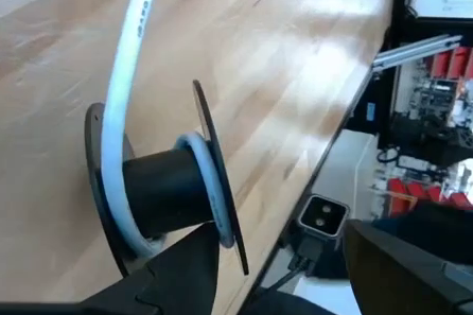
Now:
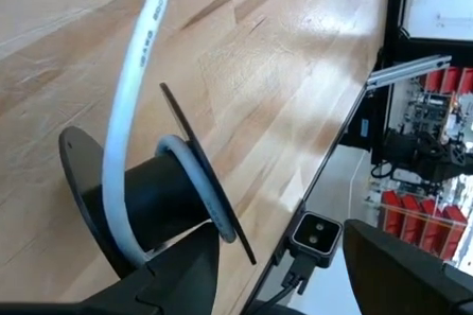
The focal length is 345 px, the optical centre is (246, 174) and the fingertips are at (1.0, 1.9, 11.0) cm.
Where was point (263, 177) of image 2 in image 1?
[268, 159]
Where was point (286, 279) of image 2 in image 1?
[293, 262]
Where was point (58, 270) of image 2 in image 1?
[63, 246]
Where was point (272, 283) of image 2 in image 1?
[277, 267]
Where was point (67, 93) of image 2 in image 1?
[65, 61]
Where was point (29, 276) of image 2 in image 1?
[32, 251]
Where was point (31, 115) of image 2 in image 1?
[28, 82]
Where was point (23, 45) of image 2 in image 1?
[16, 6]
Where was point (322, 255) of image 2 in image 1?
[330, 237]
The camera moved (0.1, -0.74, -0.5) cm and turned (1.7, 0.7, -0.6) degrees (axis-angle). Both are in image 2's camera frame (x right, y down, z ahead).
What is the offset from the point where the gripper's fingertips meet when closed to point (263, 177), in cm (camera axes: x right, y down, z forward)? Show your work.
In image 1: (268, 159)
Lens distortion: small
With the camera's turn undone = (268, 159) rotated by (-1.7, -0.7, 0.6) degrees = (264, 169)
Disparity in y = 169 − 177 = -8 px, too small to triangulate
Estimated depth ≈ 29.5 cm
Right of the camera = (x − centre x) × depth ÷ focal length = (263 − 246) × 29.5 ÷ 345 = 1.5 cm
Down from the camera = (y − centre y) × depth ÷ focal length = (177 − 174) × 29.5 ÷ 345 = 0.3 cm
Offset = (right, down, depth) − fingertips = (1.5, 0.3, 29.5) − (1.0, 1.9, 11.0) = (0.5, -1.6, 18.5) cm
Between the fingers? no
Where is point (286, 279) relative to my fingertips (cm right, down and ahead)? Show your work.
In image 1: (293, 262)
Lens distortion: small
With the camera's turn undone = (293, 262) rotated by (-1.7, -0.7, 0.6) degrees = (288, 273)
Disparity in y = 273 − 279 = -6 px, too small to triangulate
Estimated depth ≈ 35.1 cm
Right of the camera = (x − centre x) × depth ÷ focal length = (286 − 246) × 35.1 ÷ 345 = 4.1 cm
Down from the camera = (y − centre y) × depth ÷ focal length = (279 − 174) × 35.1 ÷ 345 = 10.7 cm
Offset = (right, down, depth) − fingertips = (4.1, 10.7, 35.1) − (1.0, 1.9, 11.0) = (3.1, 8.8, 24.1) cm
Between the fingers? no
